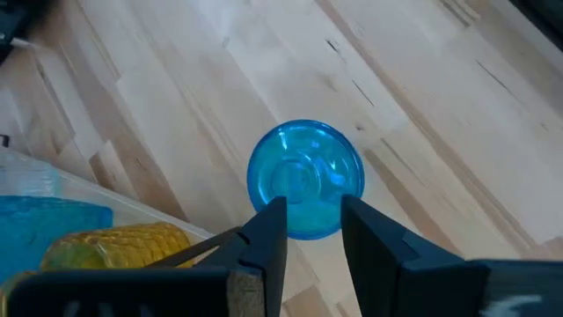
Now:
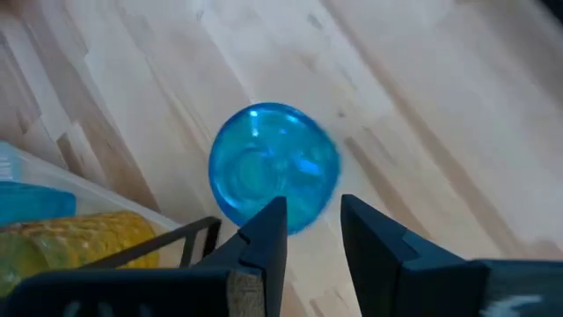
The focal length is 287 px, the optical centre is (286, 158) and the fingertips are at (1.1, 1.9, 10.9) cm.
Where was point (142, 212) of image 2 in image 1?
[177, 224]
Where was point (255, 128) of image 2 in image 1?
[288, 142]
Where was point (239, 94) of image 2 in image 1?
[265, 115]
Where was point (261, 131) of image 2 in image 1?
[295, 145]
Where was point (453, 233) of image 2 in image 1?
[470, 236]
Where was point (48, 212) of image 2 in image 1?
[90, 224]
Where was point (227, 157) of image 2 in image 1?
[268, 167]
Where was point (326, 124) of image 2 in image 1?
[346, 137]
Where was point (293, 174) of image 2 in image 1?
[325, 183]
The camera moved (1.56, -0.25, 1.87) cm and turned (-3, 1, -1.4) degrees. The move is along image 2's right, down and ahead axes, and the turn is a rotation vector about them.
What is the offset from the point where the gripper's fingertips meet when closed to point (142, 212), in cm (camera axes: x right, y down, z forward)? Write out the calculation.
In image 1: (177, 224)
Lens distortion: small
Without the rotation = (177, 224) rotated by (3, -1, 1.4) degrees = (171, 206)
Disparity in x = 171 - 142 = 29 px
Pixels from centre = 171 - 286 = -115 px
Depth = (focal length * move right - pixels from centre * move ahead) / disparity = (287 * 1.56 - (-115) * 1.87) / 29 = (447.72 - (-215.05)) / 29 = 662.77 / 29 = 22.9 cm
Right of the camera ≈ -11.7 cm
Down from the camera ≈ 4.4 cm
Offset = (right, down, depth) - fingertips = (-11.7, 4.4, 22.9) - (1.1, 1.9, 10.9) = (-12.8, 2.5, 12.0) cm
Would the fingertips close on that exact spot? no
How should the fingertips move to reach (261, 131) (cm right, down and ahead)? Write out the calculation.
In image 1: (295, 145)
Lens distortion: small
Without the rotation = (295, 145) rotated by (3, -1, 1.4) degrees = (291, 130)
Disparity in x = 291 - 261 = 30 px
Pixels from centre = 291 - 286 = 5 px
Depth = (focal length * move right - pixels from centre * move ahead) / disparity = (287 * 1.56 - 5 * 1.87) / 30 = (447.72 - 9.35) / 30 = 438.37 / 30 = 14.6 cm
Right of the camera = (x - centre x) * depth / focal length = (261 - 286) * 14.6 / 287 = -1.3 cm
Down from the camera = (y - centre y) * depth / focal length = (131 - 158) * 14.6 / 287 = -1.4 cm
Offset = (right, down, depth) - fingertips = (-1.3, -1.4, 14.6) - (1.1, 1.9, 10.9) = (-2.4, -3.3, 3.7) cm
Would the fingertips close on that exact spot? no
